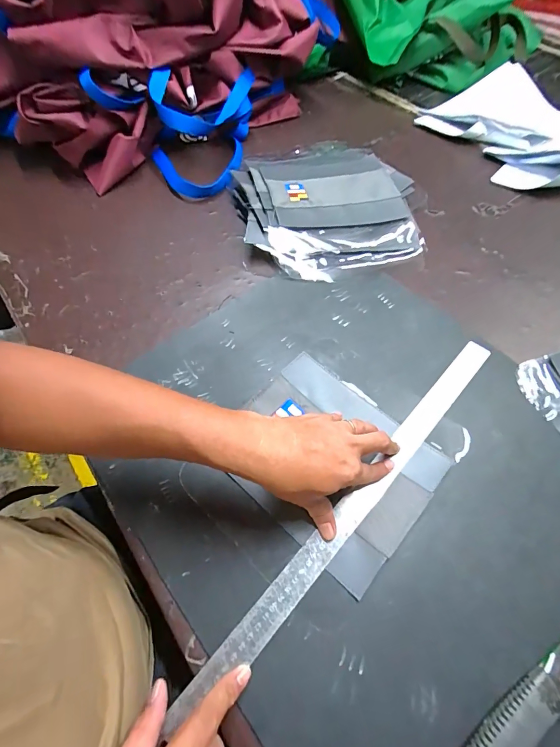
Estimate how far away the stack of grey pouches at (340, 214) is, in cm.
62.1
